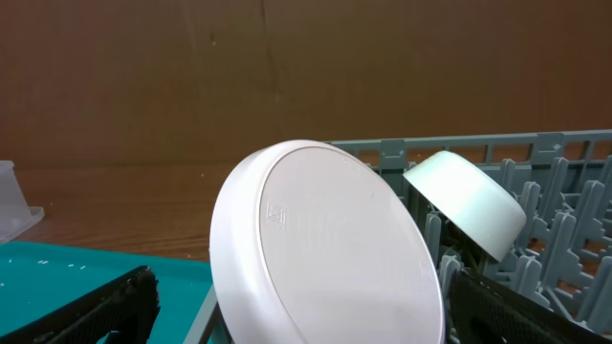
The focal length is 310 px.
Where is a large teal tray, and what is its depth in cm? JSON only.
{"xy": [45, 278], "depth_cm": 37.8}
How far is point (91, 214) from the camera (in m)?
0.52
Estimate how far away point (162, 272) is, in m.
0.37
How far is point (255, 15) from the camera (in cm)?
53.9
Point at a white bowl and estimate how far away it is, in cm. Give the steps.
Position in the image: (474, 202)
Endpoints: (450, 219), (489, 176)
Span in pixels = √((489 − 450)² + (219 − 176)²) = 58 px
Actual span ≈ 5.0 cm
Depth = focal length × actual span ÷ span in pixels = 310 × 5.0 ÷ 58 = 26.7 cm
